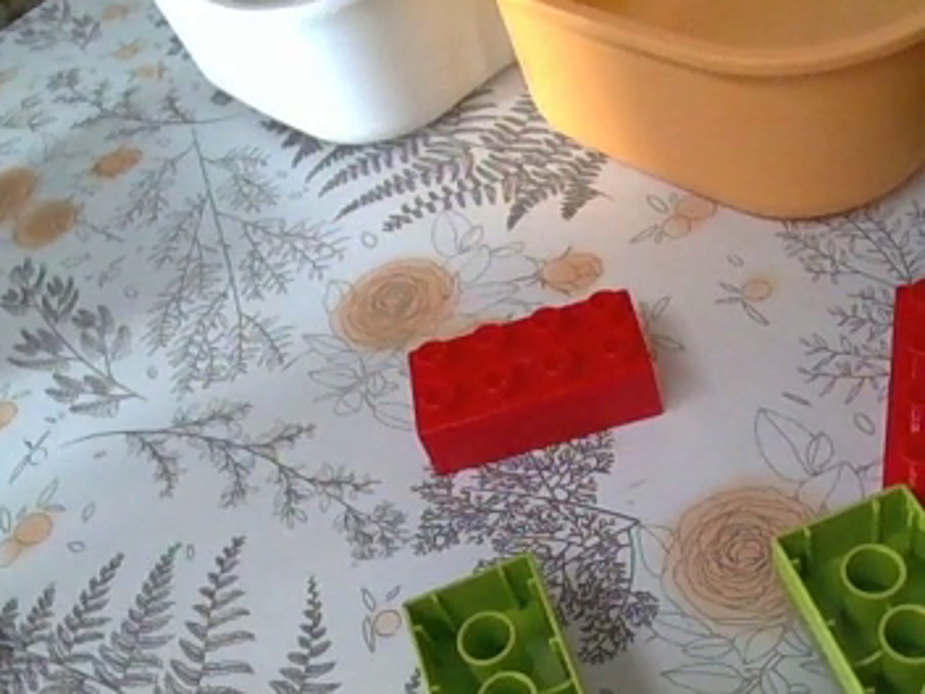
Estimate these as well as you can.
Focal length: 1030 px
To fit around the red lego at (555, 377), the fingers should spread 0.035 metres.
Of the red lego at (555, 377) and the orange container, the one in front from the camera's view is the red lego.
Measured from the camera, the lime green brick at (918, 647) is 0.210 metres away.
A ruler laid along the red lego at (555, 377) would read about 0.063 metres.
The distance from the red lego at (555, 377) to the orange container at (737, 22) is 0.182 metres.
